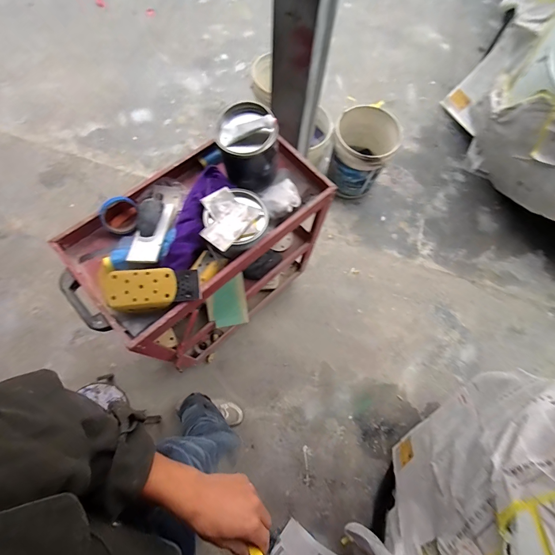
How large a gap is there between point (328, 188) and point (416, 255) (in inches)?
37.89

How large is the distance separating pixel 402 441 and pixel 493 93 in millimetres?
1642

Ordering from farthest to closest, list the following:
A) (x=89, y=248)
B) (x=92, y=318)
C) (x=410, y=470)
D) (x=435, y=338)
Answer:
(x=435, y=338), (x=410, y=470), (x=89, y=248), (x=92, y=318)

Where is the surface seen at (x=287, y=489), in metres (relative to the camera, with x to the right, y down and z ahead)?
(0.041, 0.830, 1.203)

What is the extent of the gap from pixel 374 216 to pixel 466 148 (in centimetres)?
70.5

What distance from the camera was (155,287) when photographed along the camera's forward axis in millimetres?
693

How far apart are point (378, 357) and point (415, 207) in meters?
0.865

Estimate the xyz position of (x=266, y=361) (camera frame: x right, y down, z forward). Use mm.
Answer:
(-51, 380, 1394)

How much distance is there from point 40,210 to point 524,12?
2426 millimetres

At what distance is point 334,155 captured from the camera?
1537 mm

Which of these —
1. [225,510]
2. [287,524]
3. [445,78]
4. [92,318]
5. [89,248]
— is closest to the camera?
[225,510]

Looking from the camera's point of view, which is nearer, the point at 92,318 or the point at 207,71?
the point at 92,318

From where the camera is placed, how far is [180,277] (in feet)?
2.327

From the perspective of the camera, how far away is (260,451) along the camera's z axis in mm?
1269

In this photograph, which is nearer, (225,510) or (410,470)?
(225,510)

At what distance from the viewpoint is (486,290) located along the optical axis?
1.528 metres

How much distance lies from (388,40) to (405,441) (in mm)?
2330

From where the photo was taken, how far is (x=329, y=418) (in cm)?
131.6

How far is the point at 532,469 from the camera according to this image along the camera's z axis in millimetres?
653

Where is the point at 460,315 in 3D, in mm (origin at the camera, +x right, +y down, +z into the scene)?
(881, 182, 1477)

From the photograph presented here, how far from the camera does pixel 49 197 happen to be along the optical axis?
1.685 m

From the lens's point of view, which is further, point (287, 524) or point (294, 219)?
point (287, 524)

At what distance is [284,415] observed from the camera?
51.80 inches
